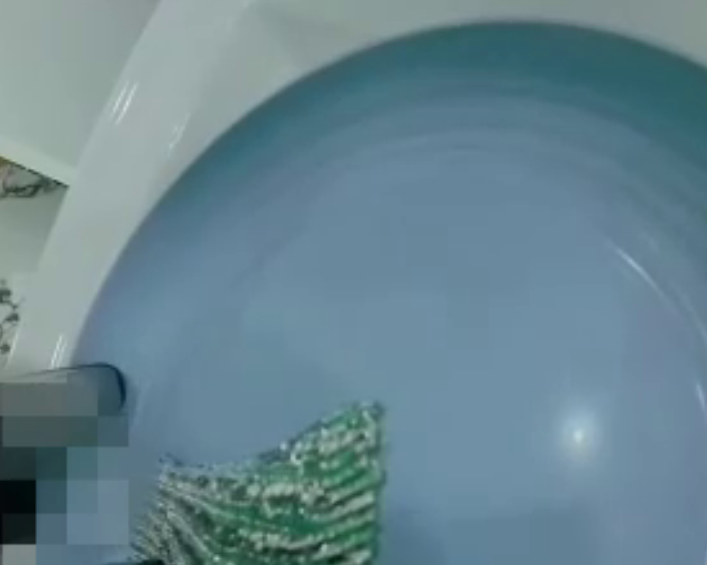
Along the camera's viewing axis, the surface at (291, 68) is 205 millimetres out.
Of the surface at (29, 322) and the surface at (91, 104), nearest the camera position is the surface at (29, 322).
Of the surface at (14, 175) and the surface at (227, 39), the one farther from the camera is the surface at (14, 175).
